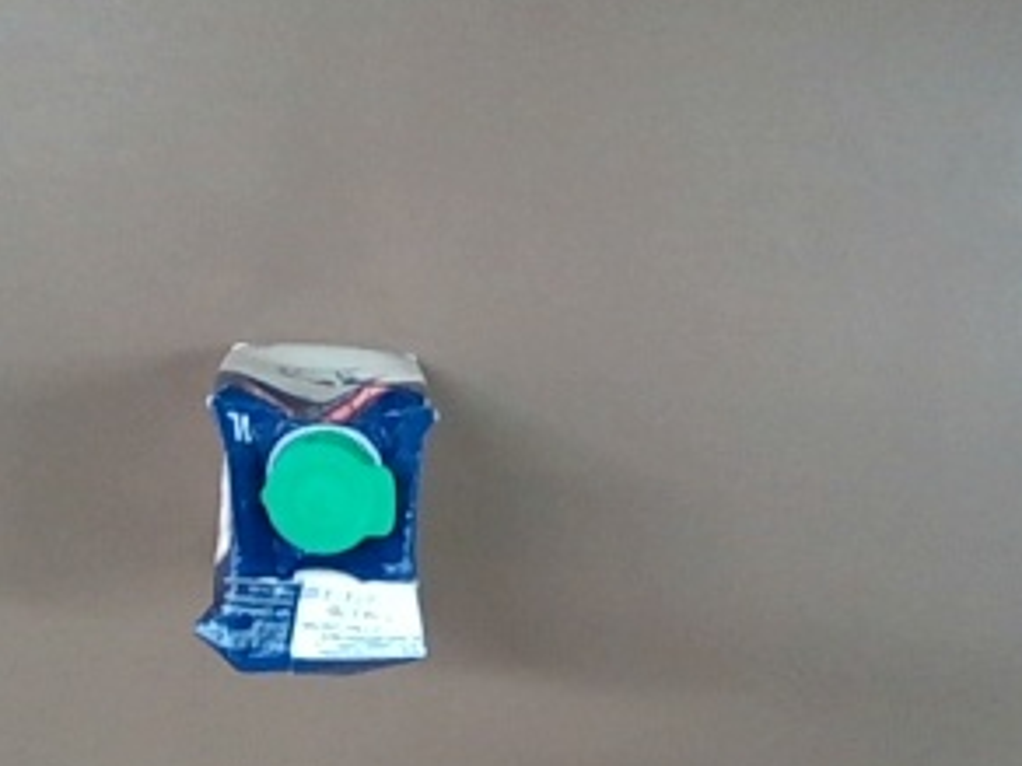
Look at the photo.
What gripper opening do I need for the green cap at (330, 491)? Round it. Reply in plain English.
To fit around the green cap at (330, 491), the fingers should spread 3 cm.
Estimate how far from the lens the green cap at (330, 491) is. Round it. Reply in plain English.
Relative to the camera, the green cap at (330, 491) sits at a depth of 35 cm.
